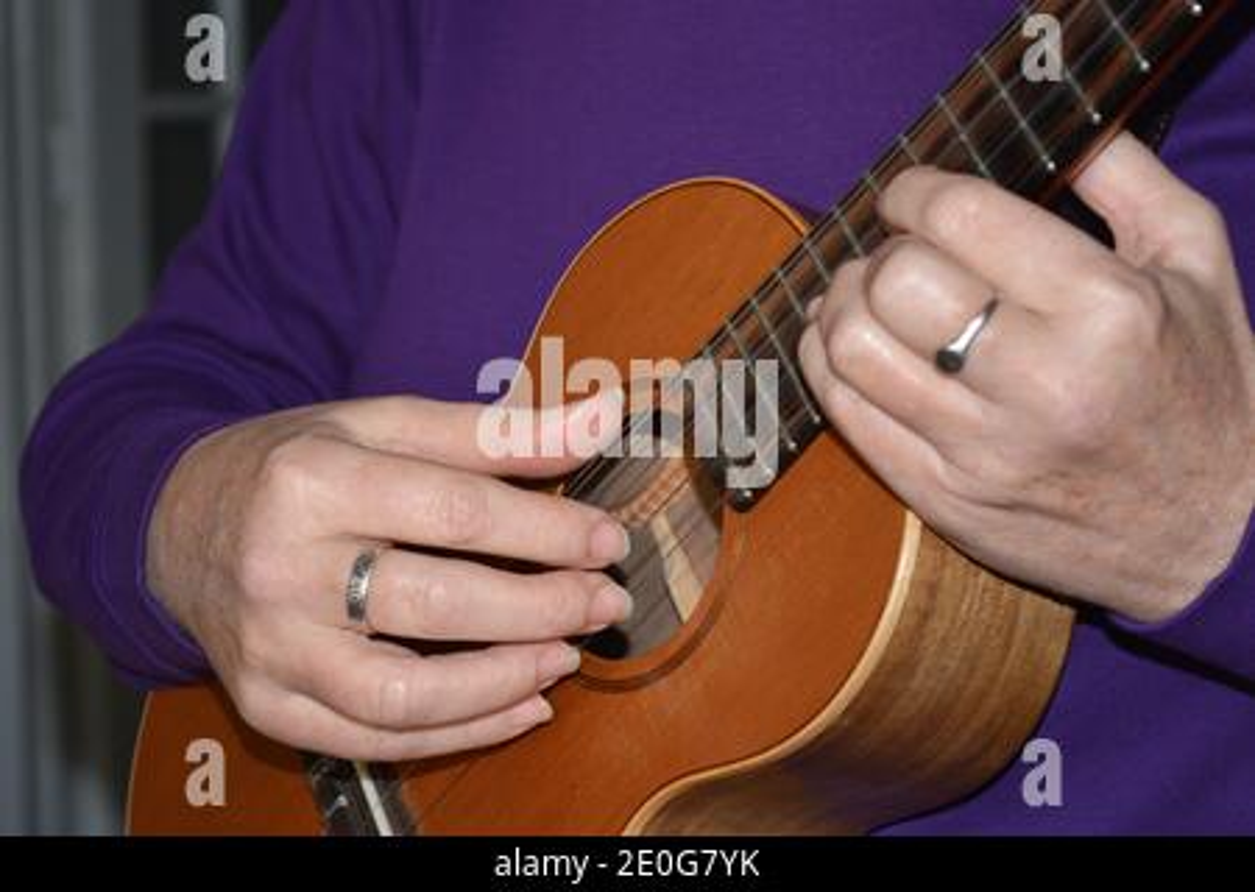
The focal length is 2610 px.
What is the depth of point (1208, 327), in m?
0.560
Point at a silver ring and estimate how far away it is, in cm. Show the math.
Pixel: (361, 586)
Opposite edges: (352, 623), (372, 550)
Apparent size = √((372 - 352)² + (623 - 550)²) = 76 px
True size ≈ 1.9 cm
Depth = focal length · true size / apparent size = 2610 · 1.9 / 76 = 65.2 cm
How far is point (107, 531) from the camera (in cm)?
74.8
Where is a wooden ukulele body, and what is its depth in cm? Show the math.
Pixel: (765, 642)
Opposite edges: (138, 826), (941, 542)
Apparent size = √((941 - 138)² + (826 - 542)²) = 852 px
True size ≈ 21.0 cm
Depth = focal length · true size / apparent size = 2610 · 21.0 / 852 = 64.3 cm
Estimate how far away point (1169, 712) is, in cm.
65.3
